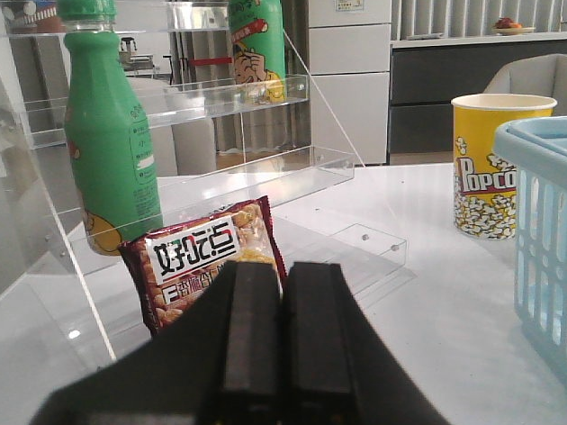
**Question:** Which is closer to where the photo was taken from, the surface at [220, 250] or the surface at [400, 266]? Format: JSON
**Answer:** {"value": "surface at [220, 250]"}

**Question:** Give me the range from the camera to the surface at [341, 257]. (in centimetres) Format: JSON
**Answer:** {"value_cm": 56.9}

**Question:** From where the camera sits, does the surface at [409, 324] lie nearer than the surface at [456, 250]? Format: JSON
**Answer:** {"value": true}

**Question:** Which has the lower depth value, the surface at [350, 320] or the surface at [465, 282]? Format: JSON
**Answer:** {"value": "surface at [350, 320]"}

**Question:** Quick check: how far is the surface at [465, 282] from the surface at [409, 324] (centimetres)? Format: JSON
**Answer:** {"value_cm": 10.7}

